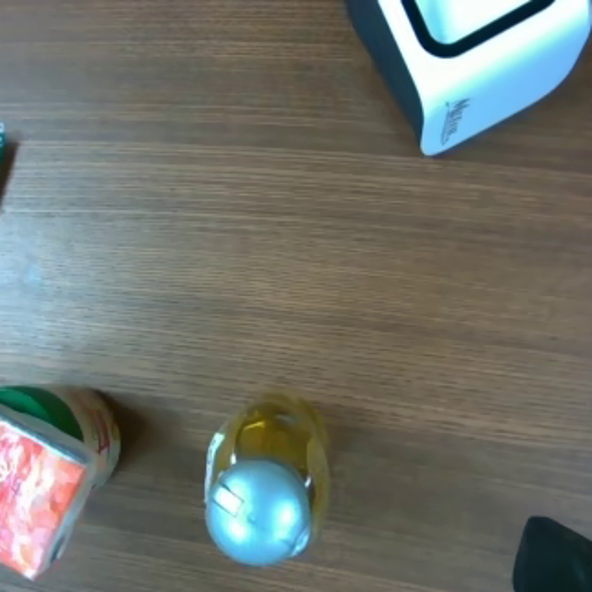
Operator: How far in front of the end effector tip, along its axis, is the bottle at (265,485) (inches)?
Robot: Approx. 2.6 inches.
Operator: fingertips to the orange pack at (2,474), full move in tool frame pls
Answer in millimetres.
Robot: You'd move 93 millimetres to the left, 83 millimetres down and 122 millimetres forward.
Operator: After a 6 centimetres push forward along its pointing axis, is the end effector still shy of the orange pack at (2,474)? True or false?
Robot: true
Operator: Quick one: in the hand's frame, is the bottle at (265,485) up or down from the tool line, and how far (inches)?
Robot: For the arm to point straight at the bottle at (265,485), its up/down shift in the end effector's frame is 1.7 inches down.
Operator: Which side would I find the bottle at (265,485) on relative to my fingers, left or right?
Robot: For the bottle at (265,485), it's right.
